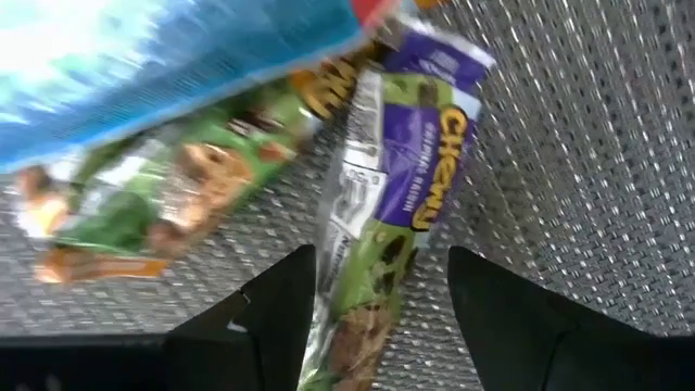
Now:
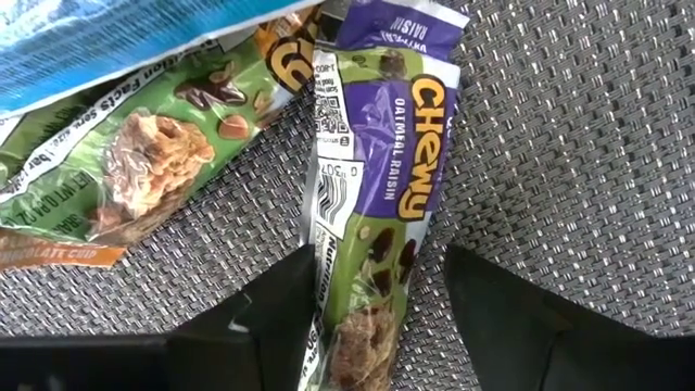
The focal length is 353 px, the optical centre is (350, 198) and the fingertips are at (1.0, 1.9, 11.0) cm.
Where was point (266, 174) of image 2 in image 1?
[293, 189]
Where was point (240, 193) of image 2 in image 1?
[271, 207]
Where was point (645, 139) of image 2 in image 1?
[642, 146]
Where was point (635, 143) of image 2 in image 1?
[633, 150]
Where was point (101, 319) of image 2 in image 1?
[143, 326]
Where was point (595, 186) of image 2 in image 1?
[598, 189]
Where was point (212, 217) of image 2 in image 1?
[246, 230]
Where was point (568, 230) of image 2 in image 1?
[574, 231]
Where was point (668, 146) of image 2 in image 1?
[664, 151]
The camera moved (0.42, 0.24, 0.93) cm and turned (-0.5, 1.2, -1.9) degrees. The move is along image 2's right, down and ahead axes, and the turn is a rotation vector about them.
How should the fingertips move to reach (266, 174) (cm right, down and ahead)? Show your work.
In image 1: (293, 189)
Lens distortion: small
With the camera's turn undone = (293, 189) rotated by (0.5, -1.2, 1.9) degrees = (286, 184)
Parallax in x = 286 - 266 = 20 px
Pixels from centre = 286 - 350 = -64 px
Depth = (focal length · move right - pixels from centre · move ahead) / parallax = (353 · 0.42 - (-64) · 0.93) / 20 = (148.26 - (-59.52)) / 20 = 207.78 / 20 = 10.4 cm
Right of the camera = (x - centre x) · depth / focal length = (266 - 350) · 10.4 / 353 = -2.5 cm
Down from the camera = (y - centre y) · depth / focal length = (174 - 198) · 10.4 / 353 = -0.7 cm
From the fingertips = (right, down, depth) - fingertips = (-2.5, -0.7, 10.4) - (1.0, 1.9, 11.0) = (-3.5, -2.6, -0.6) cm
Between the fingers? no
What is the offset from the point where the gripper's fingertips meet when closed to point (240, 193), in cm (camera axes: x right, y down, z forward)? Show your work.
In image 1: (271, 207)
Lens distortion: small
With the camera's turn undone = (271, 207) rotated by (0.5, -1.2, 1.9) degrees = (263, 201)
Parallax in x = 263 - 240 = 23 px
Pixels from centre = 263 - 350 = -87 px
Depth = (focal length · move right - pixels from centre · move ahead) / parallax = (353 · 0.42 - (-87) · 0.93) / 23 = (148.26 - (-80.91)) / 23 = 229.17 / 23 = 10.0 cm
Right of the camera = (x - centre x) · depth / focal length = (240 - 350) · 10.0 / 353 = -3.1 cm
Down from the camera = (y - centre y) · depth / focal length = (193 - 198) · 10.0 / 353 = -0.1 cm
From the fingertips = (right, down, depth) - fingertips = (-3.1, -0.1, 10.0) - (1.0, 1.9, 11.0) = (-4.1, -2.0, -1.0) cm
Between the fingers? no
